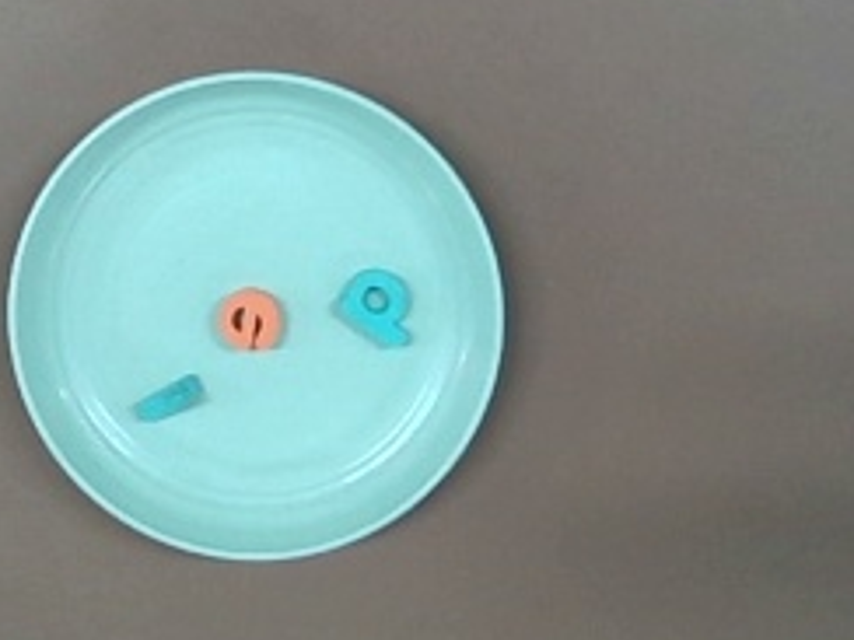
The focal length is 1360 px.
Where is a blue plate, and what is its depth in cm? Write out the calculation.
Pixel: (236, 180)
Edges: (8, 316), (502, 316)
Span in pixels = 502 − 8 = 494 px
Real span ≈ 19.9 cm
Depth = focal length × real span ÷ span in pixels = 1360 × 19.9 ÷ 494 = 54.8 cm
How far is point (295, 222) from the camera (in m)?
0.56
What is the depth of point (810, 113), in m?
0.56
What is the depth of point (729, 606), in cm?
57.9
